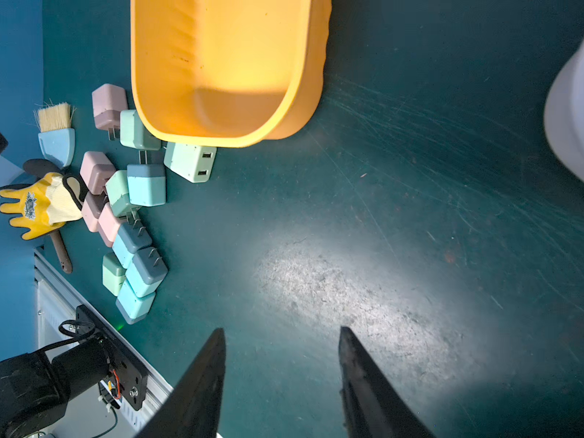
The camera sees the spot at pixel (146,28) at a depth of 198 mm.
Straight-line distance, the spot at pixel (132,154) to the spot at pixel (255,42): 220 mm.
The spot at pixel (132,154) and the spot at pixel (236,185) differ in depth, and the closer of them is the spot at pixel (236,185).
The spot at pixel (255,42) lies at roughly 213 mm from the camera.
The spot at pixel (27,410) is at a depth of 288 mm.
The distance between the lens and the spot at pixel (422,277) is 185 mm.
